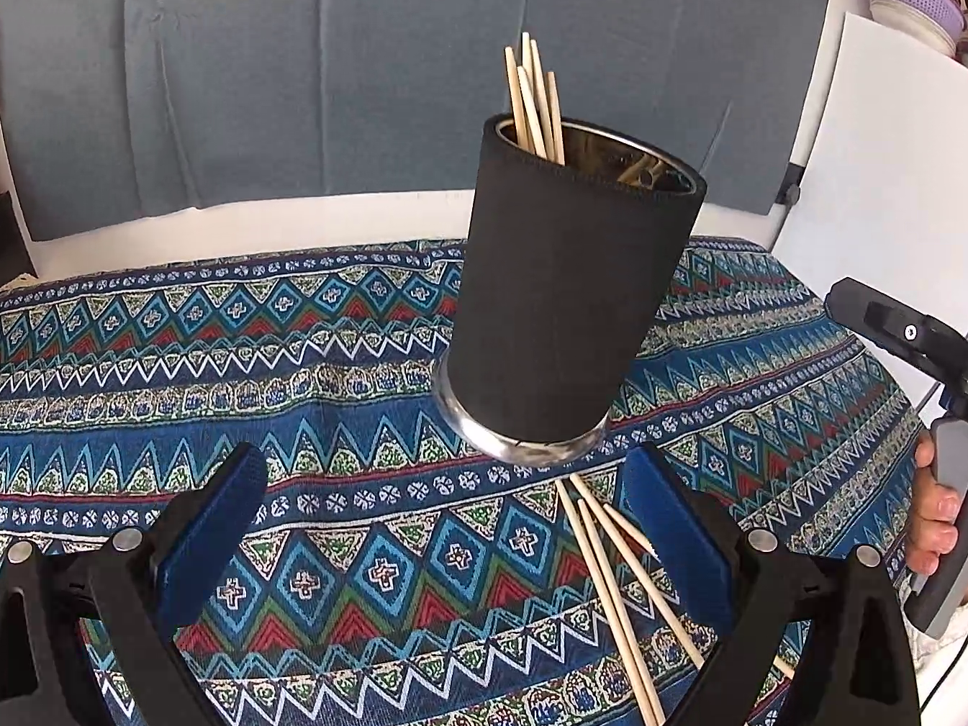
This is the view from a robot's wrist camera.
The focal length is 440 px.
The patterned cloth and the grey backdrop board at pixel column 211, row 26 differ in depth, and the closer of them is the patterned cloth.
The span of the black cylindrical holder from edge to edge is nine centimetres.
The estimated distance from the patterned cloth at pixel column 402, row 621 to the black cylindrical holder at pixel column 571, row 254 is seventeen centimetres.
